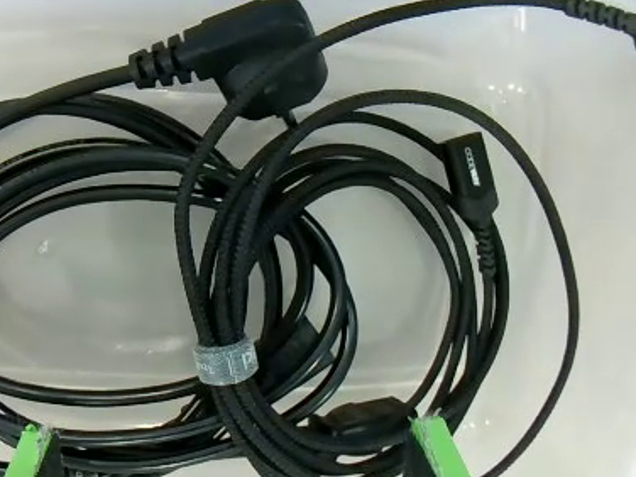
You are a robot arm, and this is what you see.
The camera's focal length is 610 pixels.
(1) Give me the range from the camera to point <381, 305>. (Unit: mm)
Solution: Somewhere near 262 millimeters.
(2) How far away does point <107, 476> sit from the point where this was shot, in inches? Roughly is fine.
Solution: Point <107, 476> sits about 8 inches away.
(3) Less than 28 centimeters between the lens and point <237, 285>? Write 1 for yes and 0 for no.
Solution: 1
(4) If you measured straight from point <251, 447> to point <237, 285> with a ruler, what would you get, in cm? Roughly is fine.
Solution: Roughly 5 centimeters in a straight line.
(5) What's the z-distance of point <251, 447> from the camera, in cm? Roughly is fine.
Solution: Maybe 19 centimeters.
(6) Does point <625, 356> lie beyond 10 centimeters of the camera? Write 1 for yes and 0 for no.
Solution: 1
